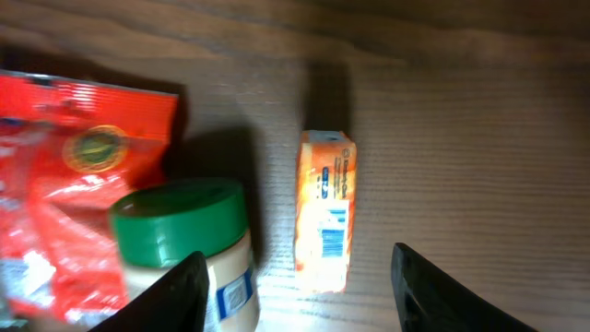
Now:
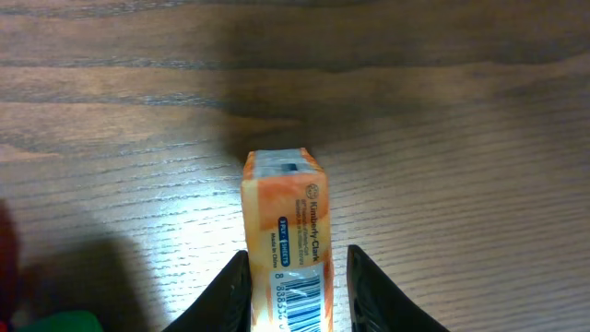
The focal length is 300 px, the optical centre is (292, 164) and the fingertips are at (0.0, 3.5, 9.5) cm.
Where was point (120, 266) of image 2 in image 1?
[250, 152]
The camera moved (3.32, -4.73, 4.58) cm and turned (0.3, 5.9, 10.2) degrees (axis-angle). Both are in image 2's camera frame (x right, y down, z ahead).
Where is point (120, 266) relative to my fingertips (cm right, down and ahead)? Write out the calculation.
Match in image 1: (250, 152)
Lens distortion: small
Corrected for the turn = (250, 152) rotated by (-0.3, -5.9, -10.2) degrees = (217, 164)
Shift in y = 164 − 266 = -102 px
Pixels from centre = 164 − 164 = 0 px
Depth = (focal length × move down − pixels from centre × move ahead) ÷ shift = (300 × (-4.73) − 0 × 4.58) ÷ (-102) = (-1419 − 0) ÷ (-102) = -1419 ÷ (-102) = 13.9 cm
Right of the camera ≈ -8.1 cm
Down from the camera ≈ 4.8 cm
From the fingertips = (right, down, depth) − fingertips = (-8.1, 4.8, 13.9) − (0.0, 3.5, 9.5) = (-8.1, 1.3, 4.4) cm
Would the fingertips close on that exact spot? no
